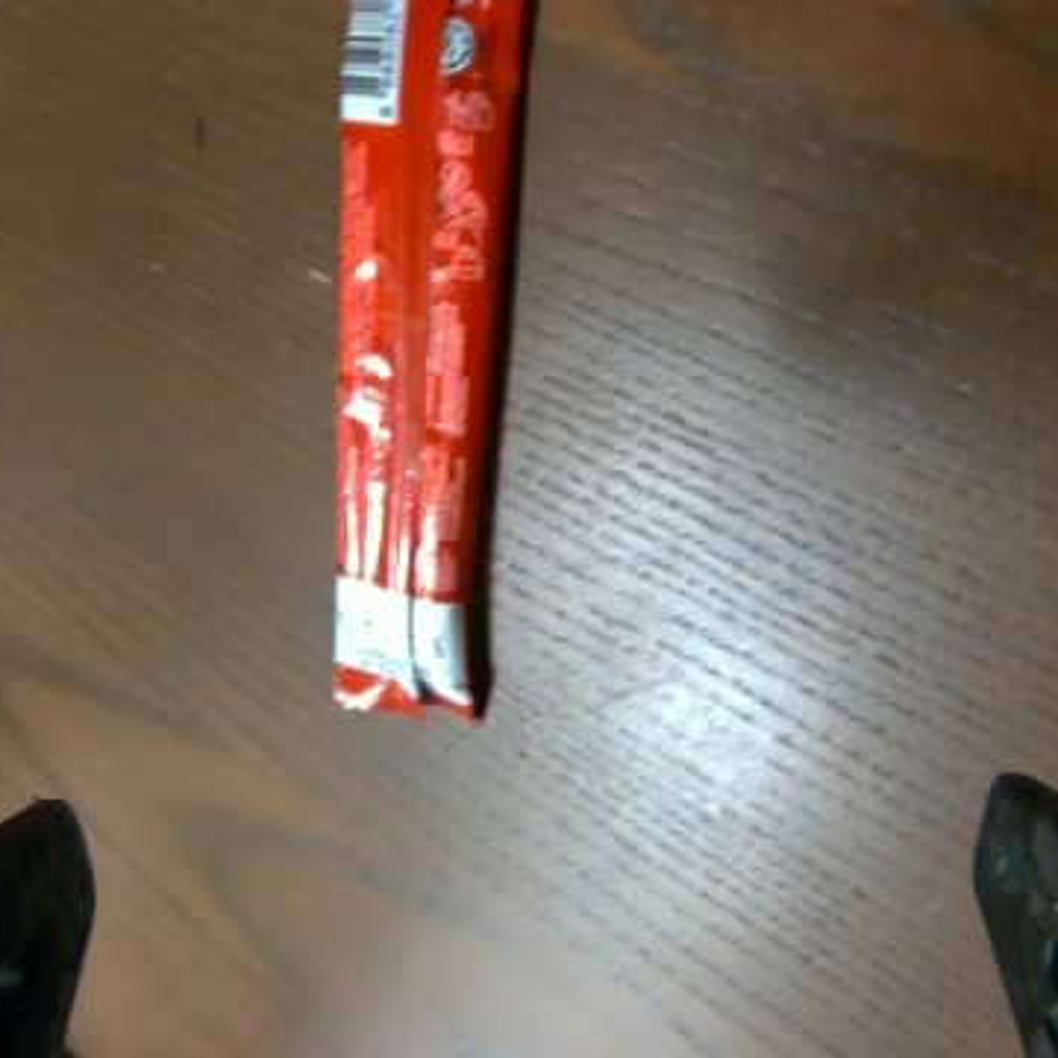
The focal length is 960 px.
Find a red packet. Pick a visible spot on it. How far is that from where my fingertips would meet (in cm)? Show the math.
Where the fingertips would meet: pixel (509, 874), depth ≈ 9.5 cm
Red packet: pixel (433, 48), depth ≈ 15.0 cm
Forward = object depth - fingertip depth = 15.0 - 9.5 = 5.5 cm
Right of the fingertips ≈ -1.2 cm
Down from the fingertips ≈ -11.0 cm
Total distance = √(forward² + right² + down²) = √(5.5² + (-1.2)² + (-11.0)²) = 12.4 cm
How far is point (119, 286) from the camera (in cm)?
20.9
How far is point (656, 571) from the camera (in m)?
0.17
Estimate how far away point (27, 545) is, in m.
0.26
